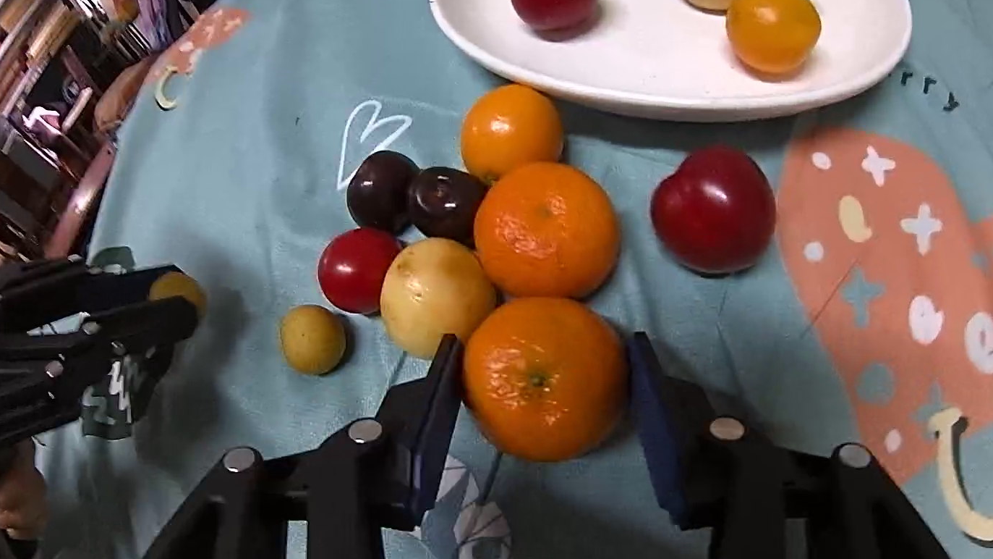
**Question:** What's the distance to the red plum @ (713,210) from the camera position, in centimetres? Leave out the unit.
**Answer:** 12.0

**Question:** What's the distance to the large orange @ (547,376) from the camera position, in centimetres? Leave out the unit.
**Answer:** 10.0

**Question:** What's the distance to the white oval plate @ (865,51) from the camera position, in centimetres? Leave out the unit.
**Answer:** 14.8

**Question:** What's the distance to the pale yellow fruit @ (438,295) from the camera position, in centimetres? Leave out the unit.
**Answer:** 12.2

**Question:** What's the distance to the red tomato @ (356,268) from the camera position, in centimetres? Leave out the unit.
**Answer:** 14.1

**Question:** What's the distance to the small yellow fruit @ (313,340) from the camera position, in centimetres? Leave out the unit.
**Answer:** 13.7

